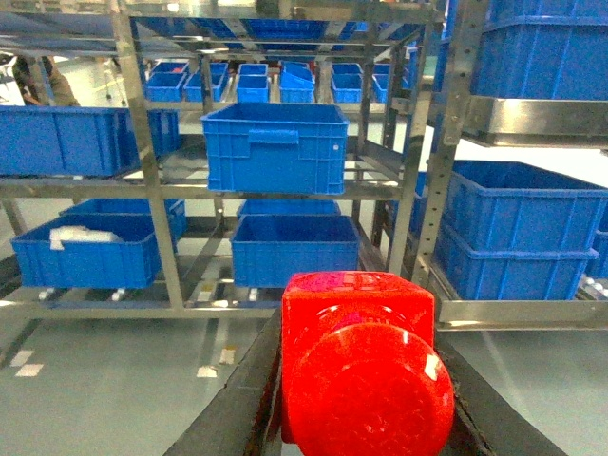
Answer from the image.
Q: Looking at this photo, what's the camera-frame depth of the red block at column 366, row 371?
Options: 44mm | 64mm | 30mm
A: 64mm
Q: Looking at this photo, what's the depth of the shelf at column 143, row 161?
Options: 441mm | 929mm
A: 929mm
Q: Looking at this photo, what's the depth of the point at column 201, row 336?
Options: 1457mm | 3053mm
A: 1457mm
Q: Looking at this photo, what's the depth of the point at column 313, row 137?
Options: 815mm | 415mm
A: 815mm
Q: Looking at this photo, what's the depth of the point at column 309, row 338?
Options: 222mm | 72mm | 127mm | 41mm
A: 72mm
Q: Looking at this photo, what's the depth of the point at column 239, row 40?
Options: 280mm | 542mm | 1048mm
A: 1048mm
